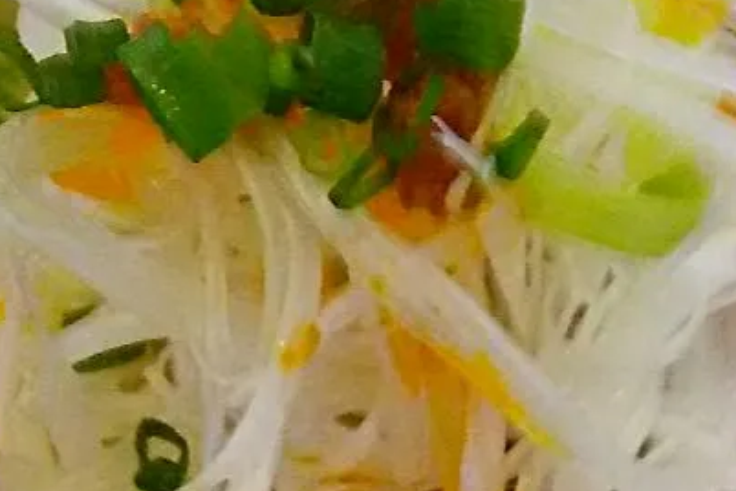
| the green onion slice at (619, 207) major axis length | 0.018 meters |
